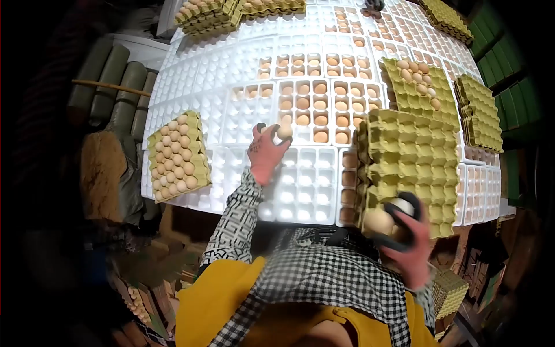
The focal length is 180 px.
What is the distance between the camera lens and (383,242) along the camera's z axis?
213mm

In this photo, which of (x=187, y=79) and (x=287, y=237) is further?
(x=187, y=79)

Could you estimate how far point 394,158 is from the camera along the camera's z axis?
32.8 centimetres

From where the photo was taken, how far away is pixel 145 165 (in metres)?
0.700

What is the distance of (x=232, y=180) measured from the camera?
23.57 inches

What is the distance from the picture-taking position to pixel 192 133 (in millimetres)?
554

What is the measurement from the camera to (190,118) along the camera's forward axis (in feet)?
1.822

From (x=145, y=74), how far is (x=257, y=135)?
1456 mm

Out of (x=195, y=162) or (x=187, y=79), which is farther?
(x=187, y=79)

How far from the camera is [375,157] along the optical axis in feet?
1.137

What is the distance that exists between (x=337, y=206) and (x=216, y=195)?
41.5cm

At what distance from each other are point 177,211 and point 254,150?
165.8 centimetres

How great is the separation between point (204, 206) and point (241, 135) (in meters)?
0.294

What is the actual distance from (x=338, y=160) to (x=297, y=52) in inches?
17.33

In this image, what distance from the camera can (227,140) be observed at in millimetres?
597

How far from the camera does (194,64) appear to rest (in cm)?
64.7

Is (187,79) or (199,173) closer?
(199,173)

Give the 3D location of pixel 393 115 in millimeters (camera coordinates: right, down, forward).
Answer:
(259, -143, 323)

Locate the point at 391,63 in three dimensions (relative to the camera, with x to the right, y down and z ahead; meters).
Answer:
(0.402, -0.412, 0.437)

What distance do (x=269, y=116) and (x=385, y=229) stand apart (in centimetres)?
49.1

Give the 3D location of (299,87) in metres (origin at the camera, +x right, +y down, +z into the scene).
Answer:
(0.069, -0.315, 0.556)
